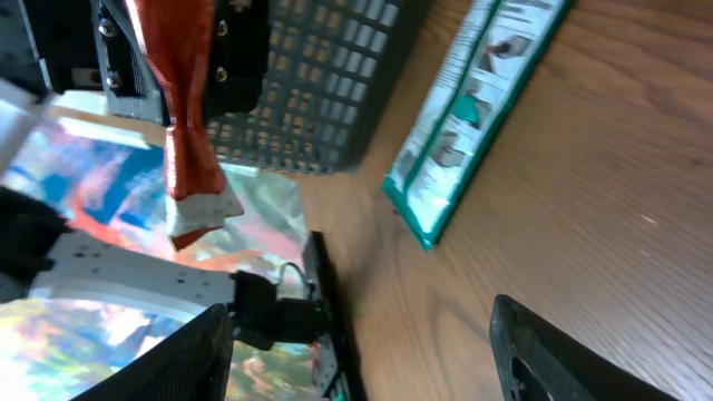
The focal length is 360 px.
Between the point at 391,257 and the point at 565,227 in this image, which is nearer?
the point at 565,227

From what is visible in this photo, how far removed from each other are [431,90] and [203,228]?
1.185 feet

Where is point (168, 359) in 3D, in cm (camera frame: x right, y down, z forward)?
(-3.4, 2.9, 6.5)

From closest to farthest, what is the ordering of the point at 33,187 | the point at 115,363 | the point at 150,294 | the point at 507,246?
the point at 507,246 → the point at 150,294 → the point at 33,187 → the point at 115,363

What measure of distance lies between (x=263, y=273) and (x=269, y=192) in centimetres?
28.4

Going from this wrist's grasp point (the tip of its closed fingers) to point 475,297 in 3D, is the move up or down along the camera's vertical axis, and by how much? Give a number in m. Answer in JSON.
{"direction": "down", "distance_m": 0.048}

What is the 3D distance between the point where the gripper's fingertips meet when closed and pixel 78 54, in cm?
18.0

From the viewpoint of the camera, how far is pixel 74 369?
1.16 metres

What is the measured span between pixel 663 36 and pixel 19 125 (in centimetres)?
42.7

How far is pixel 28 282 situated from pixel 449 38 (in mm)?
509

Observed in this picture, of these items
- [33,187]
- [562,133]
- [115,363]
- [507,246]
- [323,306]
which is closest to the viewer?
[562,133]

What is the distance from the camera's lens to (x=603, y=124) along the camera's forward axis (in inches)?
9.09

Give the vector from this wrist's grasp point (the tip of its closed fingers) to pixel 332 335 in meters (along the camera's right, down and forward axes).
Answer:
(-0.027, 0.149, 0.391)

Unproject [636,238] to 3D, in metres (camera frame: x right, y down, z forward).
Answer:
(0.158, 0.022, 0.199)

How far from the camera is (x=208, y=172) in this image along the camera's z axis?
0.14 metres

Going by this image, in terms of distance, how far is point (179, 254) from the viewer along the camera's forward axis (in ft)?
3.55

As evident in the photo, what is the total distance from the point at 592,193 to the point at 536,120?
79 millimetres

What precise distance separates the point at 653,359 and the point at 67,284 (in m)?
0.47

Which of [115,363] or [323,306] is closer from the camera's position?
[323,306]

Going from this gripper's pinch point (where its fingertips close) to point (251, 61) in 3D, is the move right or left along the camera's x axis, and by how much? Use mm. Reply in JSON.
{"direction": "left", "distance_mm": 55}

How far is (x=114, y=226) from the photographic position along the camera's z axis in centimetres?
99.4

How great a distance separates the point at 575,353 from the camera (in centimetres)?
6.4

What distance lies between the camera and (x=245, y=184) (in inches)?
41.16

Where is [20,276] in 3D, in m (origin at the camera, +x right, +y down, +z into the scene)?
(-0.311, 0.073, 0.335)

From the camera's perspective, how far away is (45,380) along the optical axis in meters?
1.14

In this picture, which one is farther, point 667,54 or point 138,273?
point 138,273

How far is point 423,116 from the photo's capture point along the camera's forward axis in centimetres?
42.0
